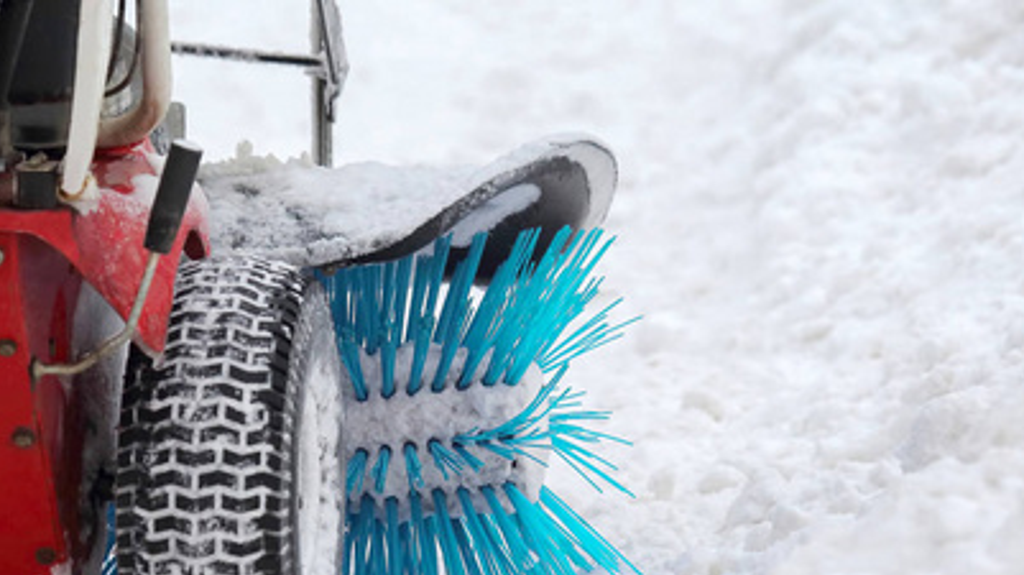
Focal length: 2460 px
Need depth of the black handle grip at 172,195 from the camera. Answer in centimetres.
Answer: 200.2 centimetres
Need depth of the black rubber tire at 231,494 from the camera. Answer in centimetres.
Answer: 208.0 centimetres
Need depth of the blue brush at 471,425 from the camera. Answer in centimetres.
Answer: 268.9 centimetres
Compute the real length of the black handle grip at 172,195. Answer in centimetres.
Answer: 9.3 centimetres
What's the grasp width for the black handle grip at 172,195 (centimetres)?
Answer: 2.4 centimetres
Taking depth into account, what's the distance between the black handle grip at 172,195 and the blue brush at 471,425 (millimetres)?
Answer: 755 millimetres
